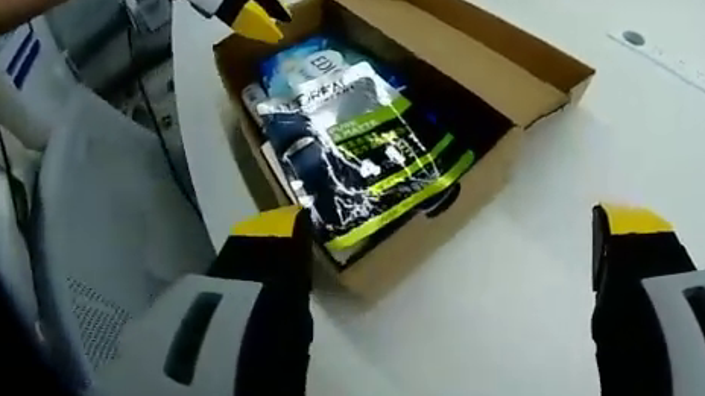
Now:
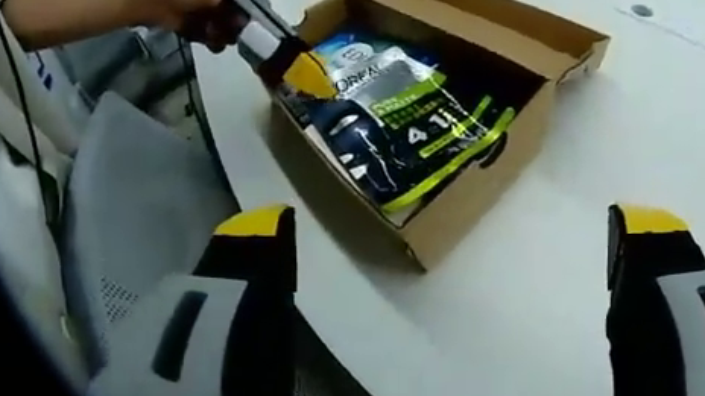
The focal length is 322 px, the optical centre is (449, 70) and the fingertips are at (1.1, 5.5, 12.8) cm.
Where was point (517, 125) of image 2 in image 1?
[474, 174]
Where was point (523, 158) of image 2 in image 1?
[484, 196]
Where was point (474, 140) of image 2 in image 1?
[428, 182]
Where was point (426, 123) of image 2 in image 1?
[381, 156]
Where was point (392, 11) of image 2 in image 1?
[365, 23]
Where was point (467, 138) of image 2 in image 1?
[420, 179]
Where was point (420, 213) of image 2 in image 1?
[363, 256]
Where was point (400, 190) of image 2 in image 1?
[345, 228]
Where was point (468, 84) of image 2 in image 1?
[434, 114]
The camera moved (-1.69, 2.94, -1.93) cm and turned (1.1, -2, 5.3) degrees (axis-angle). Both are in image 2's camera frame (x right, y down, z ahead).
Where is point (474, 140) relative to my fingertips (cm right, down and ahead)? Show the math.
Same point in image 1: (428, 182)
Lens distortion: too large to triangulate
Depth ≈ 22.2 cm
Right of the camera = (x − centre x) × depth / focal length = (474 − 449) × 22.2 / 322 = 1.7 cm
Down from the camera = (y − centre y) × depth / focal length = (140 − 70) × 22.2 / 322 = 4.8 cm
From the fingertips = (right, down, depth) − fingertips = (1.7, 4.8, 22.2) − (1.1, 5.5, 12.8) = (0.6, -0.7, 9.4) cm
Between the fingers? no
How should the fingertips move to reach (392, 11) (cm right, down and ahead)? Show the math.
Same point in image 1: (365, 23)
Lens distortion: small
With the camera's turn undone = (365, 23) rotated by (-1.1, 2, -5.3) degrees = (373, 37)
Disparity in y = 37 − 11 = 26 px
Pixels from centre = 37 − 70 = -33 px
Depth = (focal length × move down − pixels from centre × move ahead) / disparity = (322 × 2.94 − (-33) × (-1.93)) / 26 = (946.68 − 63.69) / 26 = 882.99 / 26 = 34.0 cm
Right of the camera ≈ -6.2 cm
Down from the camera ≈ -6.4 cm
From the fingertips = (right, down, depth) − fingertips = (-6.2, -6.4, 34.0) − (1.1, 5.5, 12.8) = (-7.3, -11.9, 21.2) cm
Between the fingers? no
